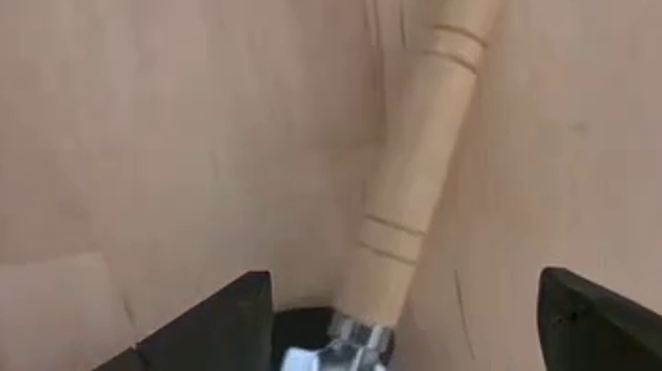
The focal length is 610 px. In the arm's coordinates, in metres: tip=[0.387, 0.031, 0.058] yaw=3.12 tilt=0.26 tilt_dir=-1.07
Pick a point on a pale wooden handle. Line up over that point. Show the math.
Pale wooden handle: at (424, 128)
Spot straight below the gripper: (416, 243)
Offset right in the picture ≈ 0.001 m
Offset up in the picture ≈ 0.028 m
Picture right, in the arm's axes = (cos(yaw), sin(yaw)) = (cos(3.12), sin(3.12)) = (-1.000, 0.022)
Picture up, in the arm's axes = (-sin(yaw), cos(yaw)) = (-0.022, -1.000)
Move = offset right × picture right + offset up × picture up = 0.001 × (-1.000, 0.022) + 0.028 × (-0.022, -1.000) = (-0.002, -0.028) m
Goal = tip + move = (0.387, 0.031) + (-0.002, -0.028) = (0.385, 0.003) m
Distance to move = √((-0.002)² + (-0.028)²) = 0.028 m
Lined up before moving (within 0.02 m)? 0.028 ≥ 0.02, so no
